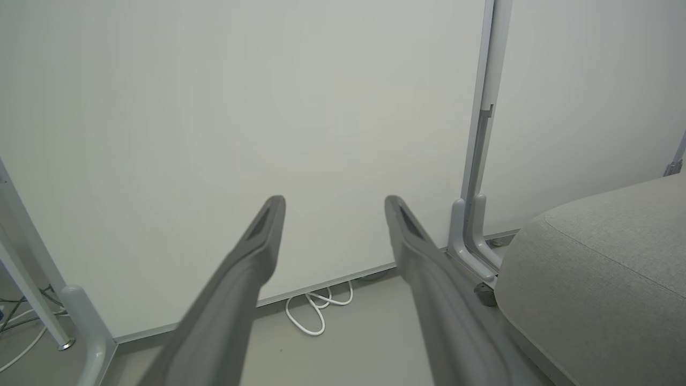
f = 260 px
The surface at 553,261 lies at roughly 430 millimetres from the camera.
From where the picture was taken, the surface at 516,83 is about 676 millimetres away.
Comparing the surface at 617,174 and the surface at 263,27, the smaller distance from the camera belongs to the surface at 263,27.
The distance between the lens and the surface at 229,44 is 455 millimetres.
The surface at 263,27 and the surface at 553,261 are 646 millimetres apart.
A string stretched from the surface at 342,24 to the surface at 516,83 would measure 493 millimetres.
Seen from the camera, the surface at 120,180 lies at a depth of 474 millimetres.
